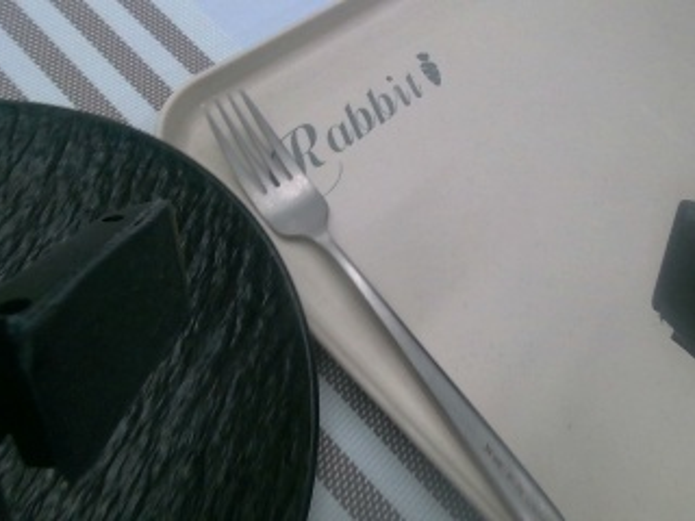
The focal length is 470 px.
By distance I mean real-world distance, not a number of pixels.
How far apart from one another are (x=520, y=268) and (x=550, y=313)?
21 mm

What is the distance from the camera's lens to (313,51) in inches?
8.47

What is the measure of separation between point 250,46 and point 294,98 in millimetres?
28

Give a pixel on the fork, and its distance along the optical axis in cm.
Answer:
(365,283), 17.2 cm

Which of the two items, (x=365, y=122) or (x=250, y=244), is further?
(x=365, y=122)

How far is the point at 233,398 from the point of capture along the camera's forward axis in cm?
13.9

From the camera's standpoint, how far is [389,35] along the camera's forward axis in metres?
0.222

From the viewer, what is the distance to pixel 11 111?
167 mm

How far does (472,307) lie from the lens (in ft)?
0.567

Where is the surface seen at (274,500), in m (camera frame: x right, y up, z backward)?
(-0.019, -0.064, -0.127)

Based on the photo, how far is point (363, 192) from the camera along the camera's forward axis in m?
0.189

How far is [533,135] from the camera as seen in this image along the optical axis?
203mm

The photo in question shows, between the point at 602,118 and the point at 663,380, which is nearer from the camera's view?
the point at 663,380

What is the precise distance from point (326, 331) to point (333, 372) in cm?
1.5

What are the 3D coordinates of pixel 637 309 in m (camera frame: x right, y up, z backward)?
(0.114, -0.019, -0.175)

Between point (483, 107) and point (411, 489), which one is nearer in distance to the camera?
point (411, 489)

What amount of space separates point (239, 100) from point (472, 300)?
0.125m

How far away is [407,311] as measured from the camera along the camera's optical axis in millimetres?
171
